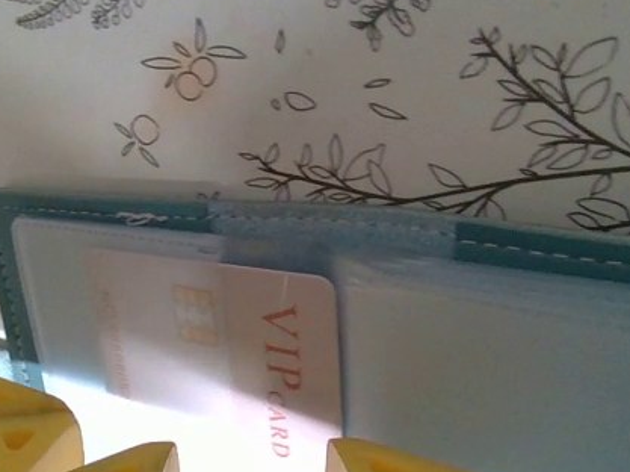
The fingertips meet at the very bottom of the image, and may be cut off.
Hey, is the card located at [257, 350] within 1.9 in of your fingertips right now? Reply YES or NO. YES.
